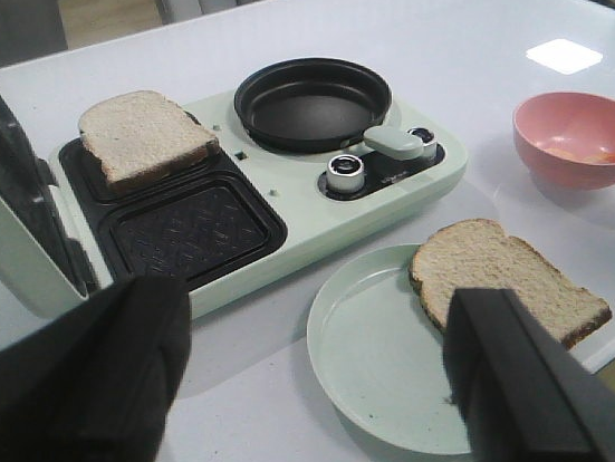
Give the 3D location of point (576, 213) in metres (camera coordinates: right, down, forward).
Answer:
(0.266, -0.017, 0.538)

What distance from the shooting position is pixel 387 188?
48.7 cm

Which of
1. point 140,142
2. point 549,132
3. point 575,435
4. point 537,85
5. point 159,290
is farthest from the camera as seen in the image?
point 537,85

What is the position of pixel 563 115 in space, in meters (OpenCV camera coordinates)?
(0.283, -0.128, 0.594)

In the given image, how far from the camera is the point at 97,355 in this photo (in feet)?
0.292

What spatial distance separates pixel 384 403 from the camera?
40.1 cm

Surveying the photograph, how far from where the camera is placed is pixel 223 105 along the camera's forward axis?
59.7cm

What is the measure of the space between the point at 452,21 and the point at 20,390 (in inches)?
35.93

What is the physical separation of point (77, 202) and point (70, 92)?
325 millimetres

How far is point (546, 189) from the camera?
0.565 m

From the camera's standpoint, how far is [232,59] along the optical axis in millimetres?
802

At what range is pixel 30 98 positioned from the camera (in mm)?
742

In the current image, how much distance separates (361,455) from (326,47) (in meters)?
0.617

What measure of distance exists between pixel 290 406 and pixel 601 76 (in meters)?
0.615

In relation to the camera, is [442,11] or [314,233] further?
[442,11]

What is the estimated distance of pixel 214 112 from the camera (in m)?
0.589

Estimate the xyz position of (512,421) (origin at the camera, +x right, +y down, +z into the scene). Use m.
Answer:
(0.029, 0.026, 0.078)

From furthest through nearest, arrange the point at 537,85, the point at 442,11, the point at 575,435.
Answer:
1. the point at 442,11
2. the point at 537,85
3. the point at 575,435

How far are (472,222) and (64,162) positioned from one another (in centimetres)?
39.0

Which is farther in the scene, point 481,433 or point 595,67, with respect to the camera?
point 595,67

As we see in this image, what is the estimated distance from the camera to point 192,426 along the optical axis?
403 mm

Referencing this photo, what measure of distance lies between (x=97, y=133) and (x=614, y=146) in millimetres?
531

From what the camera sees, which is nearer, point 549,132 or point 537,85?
point 549,132
